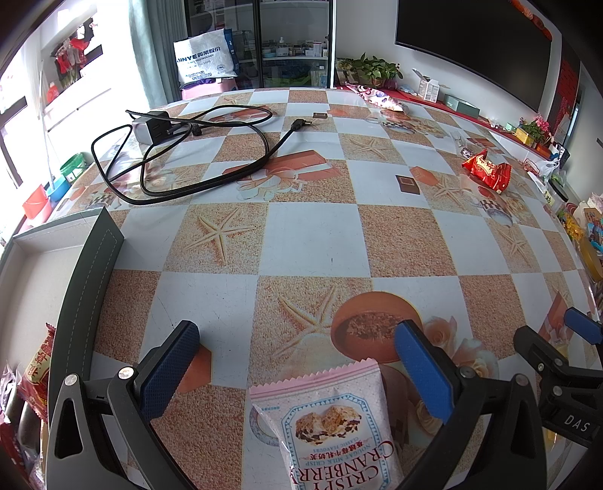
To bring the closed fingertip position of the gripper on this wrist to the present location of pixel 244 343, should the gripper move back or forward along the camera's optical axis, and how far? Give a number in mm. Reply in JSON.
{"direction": "back", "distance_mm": 20}

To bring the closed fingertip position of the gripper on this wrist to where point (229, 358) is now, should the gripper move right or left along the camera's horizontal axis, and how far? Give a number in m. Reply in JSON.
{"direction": "left", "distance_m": 0.033}

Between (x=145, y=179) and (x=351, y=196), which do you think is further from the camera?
(x=145, y=179)

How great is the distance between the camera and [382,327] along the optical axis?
0.375ft

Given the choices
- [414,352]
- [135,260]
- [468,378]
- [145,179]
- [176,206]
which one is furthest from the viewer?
[145,179]

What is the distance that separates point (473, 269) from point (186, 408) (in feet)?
0.66

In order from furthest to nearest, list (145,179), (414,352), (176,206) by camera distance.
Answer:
(145,179) > (176,206) > (414,352)

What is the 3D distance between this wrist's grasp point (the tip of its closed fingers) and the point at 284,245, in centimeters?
4.6

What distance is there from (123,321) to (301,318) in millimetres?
113

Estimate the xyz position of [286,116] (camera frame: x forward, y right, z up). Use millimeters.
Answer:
(279, -13, 196)

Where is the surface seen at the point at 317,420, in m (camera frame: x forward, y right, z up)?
(0.078, 0.009, -0.067)

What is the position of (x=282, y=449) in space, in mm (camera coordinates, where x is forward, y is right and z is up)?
(77, -6, -86)

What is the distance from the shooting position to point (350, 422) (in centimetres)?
7.5

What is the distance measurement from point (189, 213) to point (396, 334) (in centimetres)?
16.5

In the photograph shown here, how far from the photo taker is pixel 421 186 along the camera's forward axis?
0.18 m

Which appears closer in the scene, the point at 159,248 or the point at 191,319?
the point at 191,319

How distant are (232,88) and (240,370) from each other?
59.82 inches

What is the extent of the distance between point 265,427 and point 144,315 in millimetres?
95

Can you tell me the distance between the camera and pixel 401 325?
0.10 meters

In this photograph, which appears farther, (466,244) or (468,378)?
(466,244)

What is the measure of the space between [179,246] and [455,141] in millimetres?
390

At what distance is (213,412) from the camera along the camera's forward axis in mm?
89

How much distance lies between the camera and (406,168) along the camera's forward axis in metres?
0.20

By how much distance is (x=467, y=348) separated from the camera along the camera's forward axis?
0.10 m

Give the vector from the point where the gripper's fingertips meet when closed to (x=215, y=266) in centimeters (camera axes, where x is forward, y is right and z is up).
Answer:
(0.7, -5.0, 2.9)

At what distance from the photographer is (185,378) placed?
3.83 inches

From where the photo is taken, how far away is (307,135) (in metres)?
0.24
